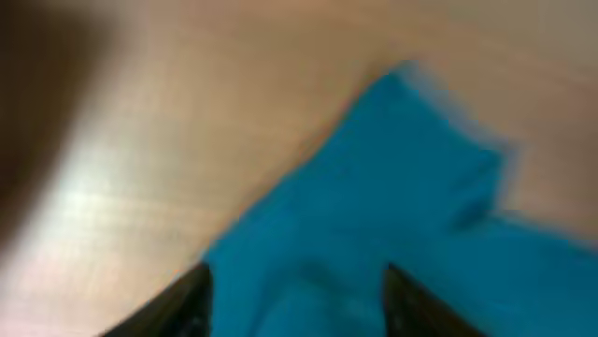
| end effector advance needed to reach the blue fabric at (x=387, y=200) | 16 centimetres. |
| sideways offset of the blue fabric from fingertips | 8 centimetres right. |
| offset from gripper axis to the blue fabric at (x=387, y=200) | 8 centimetres right / 7 centimetres down. |
